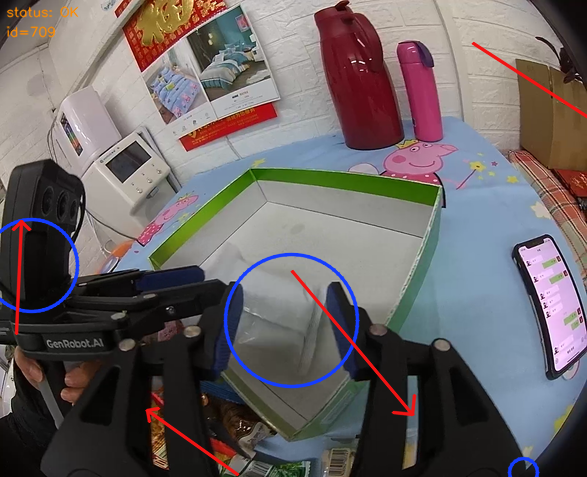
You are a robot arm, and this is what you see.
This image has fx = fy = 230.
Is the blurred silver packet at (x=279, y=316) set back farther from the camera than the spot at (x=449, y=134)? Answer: No.
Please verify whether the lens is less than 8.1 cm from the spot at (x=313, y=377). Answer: No.
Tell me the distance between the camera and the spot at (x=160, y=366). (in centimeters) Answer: About 6.0 cm.
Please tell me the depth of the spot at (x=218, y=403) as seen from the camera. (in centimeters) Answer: About 13.6 cm.
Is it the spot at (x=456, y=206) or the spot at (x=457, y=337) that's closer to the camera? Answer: The spot at (x=457, y=337).
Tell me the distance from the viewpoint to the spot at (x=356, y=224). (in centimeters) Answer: About 25.9 cm.
